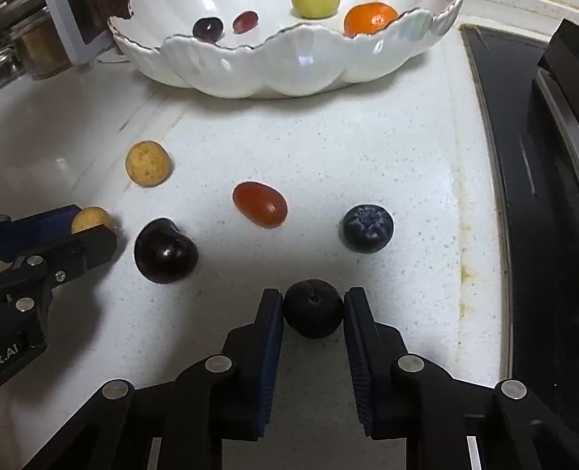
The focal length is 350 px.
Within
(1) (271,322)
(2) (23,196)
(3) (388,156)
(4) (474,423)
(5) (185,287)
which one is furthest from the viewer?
(2) (23,196)

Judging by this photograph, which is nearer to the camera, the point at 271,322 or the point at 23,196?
the point at 271,322

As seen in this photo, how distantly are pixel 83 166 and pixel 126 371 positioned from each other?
0.16 meters

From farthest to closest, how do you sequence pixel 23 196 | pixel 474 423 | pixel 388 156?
pixel 23 196, pixel 388 156, pixel 474 423

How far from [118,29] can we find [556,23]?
45.5 centimetres

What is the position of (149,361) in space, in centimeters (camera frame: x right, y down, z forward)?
(-6.0, 5.4, 13.1)

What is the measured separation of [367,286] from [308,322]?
0.03 metres

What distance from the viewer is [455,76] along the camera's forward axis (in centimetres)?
22.3

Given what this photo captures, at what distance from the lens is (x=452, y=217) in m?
0.15

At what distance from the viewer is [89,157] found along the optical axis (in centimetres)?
22.0

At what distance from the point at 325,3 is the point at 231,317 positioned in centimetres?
28.6

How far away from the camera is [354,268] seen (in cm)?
14.6

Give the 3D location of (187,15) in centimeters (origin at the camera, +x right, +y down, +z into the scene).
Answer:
(-10.7, -21.6, 28.5)

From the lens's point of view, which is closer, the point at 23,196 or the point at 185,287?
the point at 185,287

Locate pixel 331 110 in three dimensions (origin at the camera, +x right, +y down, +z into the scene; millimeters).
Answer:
(27, -80, 211)

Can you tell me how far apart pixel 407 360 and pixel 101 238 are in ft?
0.45

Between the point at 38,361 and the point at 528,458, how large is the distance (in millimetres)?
195

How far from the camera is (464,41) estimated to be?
25.8 centimetres

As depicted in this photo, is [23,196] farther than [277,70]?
Yes

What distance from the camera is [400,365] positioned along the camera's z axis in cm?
7.7

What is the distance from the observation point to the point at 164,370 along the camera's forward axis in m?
0.13

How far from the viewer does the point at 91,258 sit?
0.457 feet

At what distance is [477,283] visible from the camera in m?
0.13
